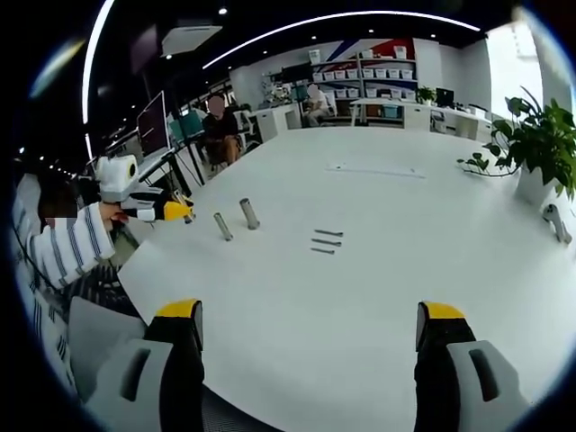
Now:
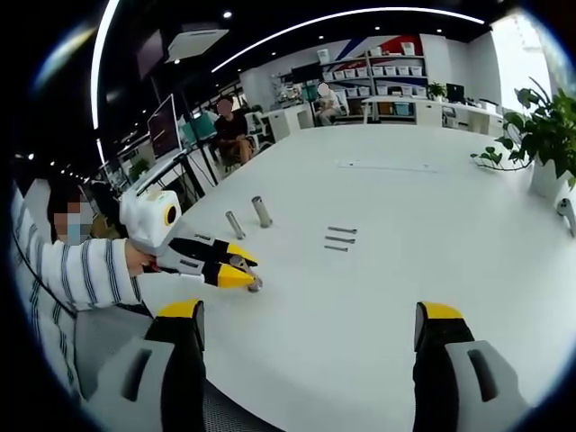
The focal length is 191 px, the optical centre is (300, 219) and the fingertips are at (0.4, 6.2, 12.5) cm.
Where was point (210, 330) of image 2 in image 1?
[203, 332]
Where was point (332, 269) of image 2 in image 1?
[319, 271]
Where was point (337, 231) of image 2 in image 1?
[324, 233]
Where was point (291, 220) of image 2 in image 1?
[278, 222]
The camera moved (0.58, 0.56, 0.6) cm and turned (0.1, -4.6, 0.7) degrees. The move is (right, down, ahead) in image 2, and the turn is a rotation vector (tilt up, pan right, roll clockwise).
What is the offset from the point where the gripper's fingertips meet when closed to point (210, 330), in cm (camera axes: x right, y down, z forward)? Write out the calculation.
Same point in image 1: (203, 332)
Lens distortion: too large to triangulate
Depth ≈ 21.8 cm
Right of the camera ≈ -13.0 cm
Down from the camera ≈ 16.0 cm
From the fingertips = (right, down, depth) - fingertips = (-13.0, 16.0, 21.8) - (0.4, 6.2, 12.5) = (-13.4, 9.8, 9.3) cm
Between the fingers? no
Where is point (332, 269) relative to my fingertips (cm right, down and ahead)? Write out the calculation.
Same point in image 1: (319, 271)
Lens distortion: small
Without the rotation = (319, 271) rotated by (-0.1, 4.6, -0.7) degrees = (335, 272)
Disparity in x = 335 - 332 = 3 px, too small to triangulate
Depth ≈ 26.4 cm
Right of the camera ≈ 4.6 cm
Down from the camera ≈ 7.1 cm
From the fingertips = (right, down, depth) - fingertips = (4.6, 7.1, 26.4) - (0.4, 6.2, 12.5) = (4.2, 0.9, 13.9) cm
Between the fingers? no
